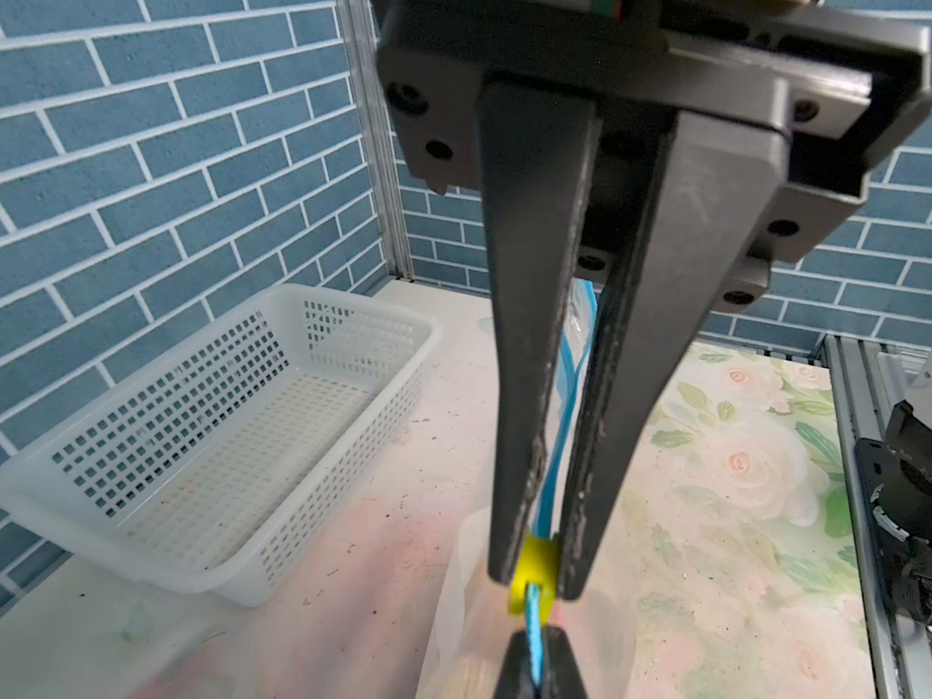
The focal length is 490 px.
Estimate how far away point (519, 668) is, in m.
0.081
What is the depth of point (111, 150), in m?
0.462
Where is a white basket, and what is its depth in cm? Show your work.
Location: (194, 477)
Endpoints: (106, 567), (328, 289)
Apparent size = sqrt((328 - 106)^2 + (567 - 289)^2) = 356 px
True size: about 35.6 cm
Distance from the camera = focal length * true size / apparent size = 490 * 35.6 / 356 = 49.0 cm
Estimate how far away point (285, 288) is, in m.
0.638
